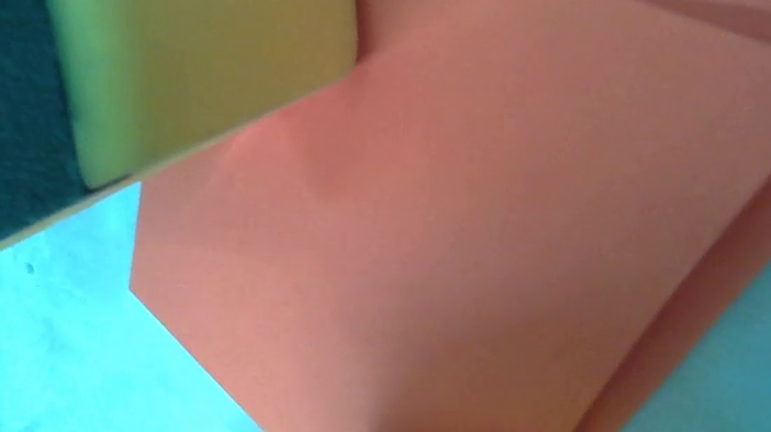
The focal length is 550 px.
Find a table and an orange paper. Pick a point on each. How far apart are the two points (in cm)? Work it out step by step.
Table: at (63, 401), depth ≈ 17.5 cm
Orange paper: at (454, 248), depth ≈ 7.2 cm
Gap in the image plane ≈ 11.7 cm
Depth gap = 17.5 - 7.2 = 10.3 cm
Total distance = √(gap in the image plane² + depth gap²) = √(11.7² + 10.3²) = 15.6 cm
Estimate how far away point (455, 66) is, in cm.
6.5
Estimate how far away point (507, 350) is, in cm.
7.1
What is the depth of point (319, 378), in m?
0.095
